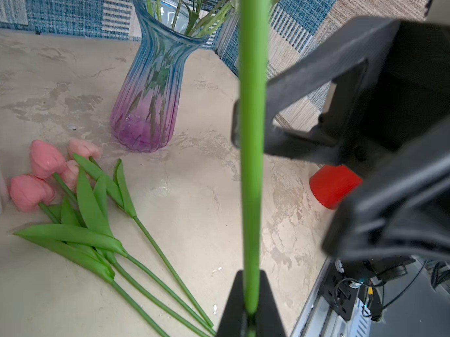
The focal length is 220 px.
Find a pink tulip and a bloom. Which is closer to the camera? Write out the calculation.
Pink tulip: pixel (30, 190), depth ~ 25.5 cm
Bloom: pixel (80, 146), depth ~ 32.0 cm
Depths: 25.5 < 32.0
Closer: pink tulip
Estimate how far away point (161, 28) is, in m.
0.264
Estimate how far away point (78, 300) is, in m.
0.244
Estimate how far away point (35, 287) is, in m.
0.233
